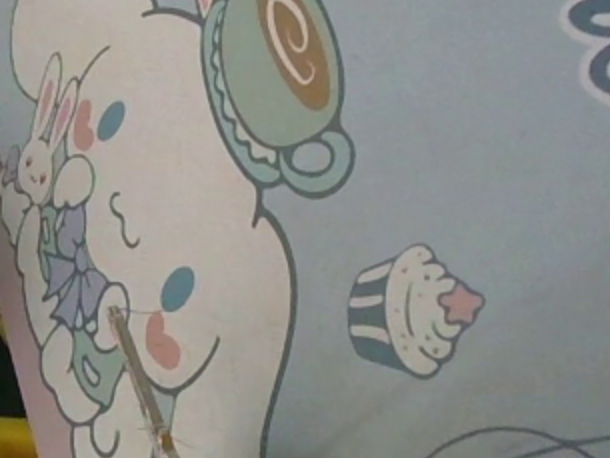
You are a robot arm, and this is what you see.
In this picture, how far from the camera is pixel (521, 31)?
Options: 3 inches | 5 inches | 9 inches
3 inches
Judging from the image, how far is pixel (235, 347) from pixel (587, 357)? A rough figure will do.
2 inches
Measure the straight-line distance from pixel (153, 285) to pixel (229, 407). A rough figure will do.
1 inch
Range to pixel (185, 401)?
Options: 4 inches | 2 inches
4 inches
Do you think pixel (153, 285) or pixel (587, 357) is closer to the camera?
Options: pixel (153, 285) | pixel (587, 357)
pixel (587, 357)
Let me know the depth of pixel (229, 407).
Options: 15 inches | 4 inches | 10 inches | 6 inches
4 inches
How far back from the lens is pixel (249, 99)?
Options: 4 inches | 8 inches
4 inches
